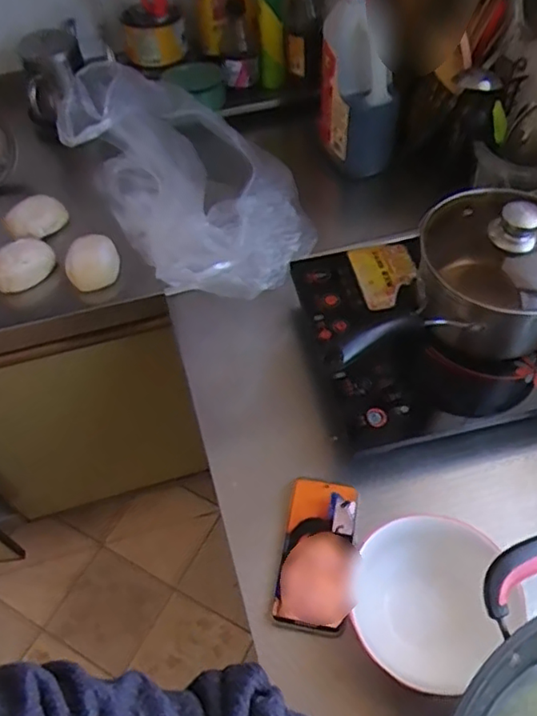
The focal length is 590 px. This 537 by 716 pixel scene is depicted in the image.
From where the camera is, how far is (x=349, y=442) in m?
0.702

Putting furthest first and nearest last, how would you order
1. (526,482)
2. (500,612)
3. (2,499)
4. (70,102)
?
(2,499)
(70,102)
(526,482)
(500,612)

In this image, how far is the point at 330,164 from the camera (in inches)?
40.59

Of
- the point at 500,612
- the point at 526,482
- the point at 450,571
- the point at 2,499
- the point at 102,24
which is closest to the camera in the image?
the point at 500,612

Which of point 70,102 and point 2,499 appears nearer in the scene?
point 70,102

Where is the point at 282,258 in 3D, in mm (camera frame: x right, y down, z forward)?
(17, -124, 737)

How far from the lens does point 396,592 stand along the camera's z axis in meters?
0.562

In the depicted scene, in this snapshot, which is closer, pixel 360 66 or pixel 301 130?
pixel 360 66

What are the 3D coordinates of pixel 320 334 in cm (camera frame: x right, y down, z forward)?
(6.2, -2.8, 69.8)

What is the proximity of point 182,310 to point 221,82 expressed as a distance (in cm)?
44.4

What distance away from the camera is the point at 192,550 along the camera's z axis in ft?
4.544

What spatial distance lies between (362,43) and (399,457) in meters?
0.571

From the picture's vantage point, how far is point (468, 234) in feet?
2.323

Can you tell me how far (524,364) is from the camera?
67.3 centimetres

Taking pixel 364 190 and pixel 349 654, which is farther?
pixel 364 190

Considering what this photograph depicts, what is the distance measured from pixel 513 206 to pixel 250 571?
46.7cm

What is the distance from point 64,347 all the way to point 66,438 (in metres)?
0.319

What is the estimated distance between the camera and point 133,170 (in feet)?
2.839

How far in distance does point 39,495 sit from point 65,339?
535mm

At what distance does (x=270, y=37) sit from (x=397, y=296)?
555mm

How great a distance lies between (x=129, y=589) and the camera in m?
1.358

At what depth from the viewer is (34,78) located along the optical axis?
0.923 metres

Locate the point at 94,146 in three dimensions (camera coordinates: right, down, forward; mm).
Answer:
(-294, -359, 999)
